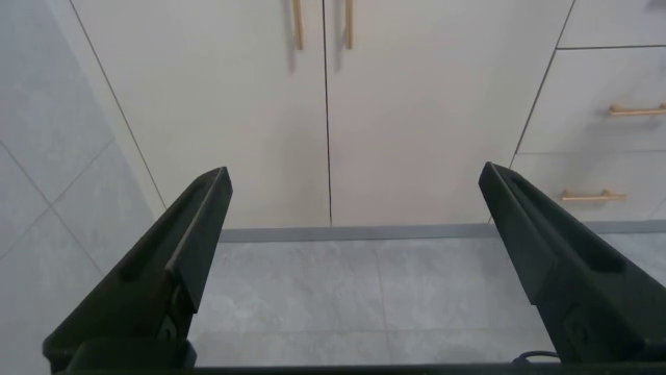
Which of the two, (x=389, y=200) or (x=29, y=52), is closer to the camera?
(x=29, y=52)

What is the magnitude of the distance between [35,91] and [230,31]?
307 millimetres

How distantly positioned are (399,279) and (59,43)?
868 mm

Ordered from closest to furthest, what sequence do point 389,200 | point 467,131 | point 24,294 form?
1. point 24,294
2. point 467,131
3. point 389,200

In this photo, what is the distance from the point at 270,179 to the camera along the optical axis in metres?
0.788

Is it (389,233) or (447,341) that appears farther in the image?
(389,233)

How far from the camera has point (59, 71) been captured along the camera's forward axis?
0.554 m

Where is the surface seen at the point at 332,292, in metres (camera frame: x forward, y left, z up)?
(0.890, -0.005, -0.262)

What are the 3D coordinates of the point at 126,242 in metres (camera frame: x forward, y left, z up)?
(0.719, 0.434, -0.107)

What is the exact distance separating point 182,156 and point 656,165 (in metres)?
1.099

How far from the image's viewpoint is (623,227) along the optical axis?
96.3cm

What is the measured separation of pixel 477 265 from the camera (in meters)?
0.931

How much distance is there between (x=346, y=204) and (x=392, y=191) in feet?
0.396

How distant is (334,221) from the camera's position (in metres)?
0.895

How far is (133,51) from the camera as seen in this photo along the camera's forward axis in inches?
23.14

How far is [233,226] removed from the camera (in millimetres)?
888

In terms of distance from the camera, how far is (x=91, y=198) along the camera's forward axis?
0.618 m

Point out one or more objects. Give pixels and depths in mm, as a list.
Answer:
- grey tiled floor [344, 292]: 889 mm
